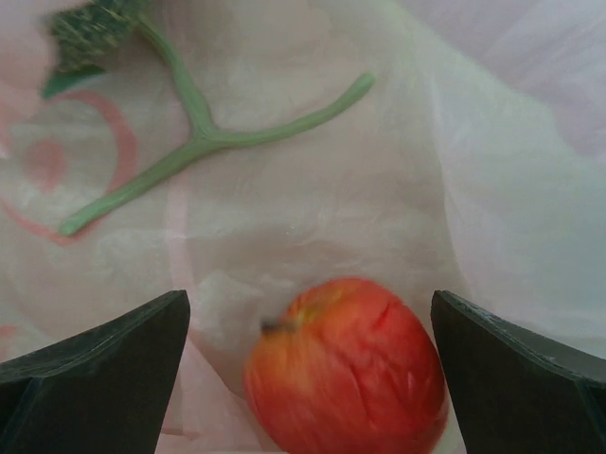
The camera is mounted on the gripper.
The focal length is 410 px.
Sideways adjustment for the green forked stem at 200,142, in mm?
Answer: left: 46
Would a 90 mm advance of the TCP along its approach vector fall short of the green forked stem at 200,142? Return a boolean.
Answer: false
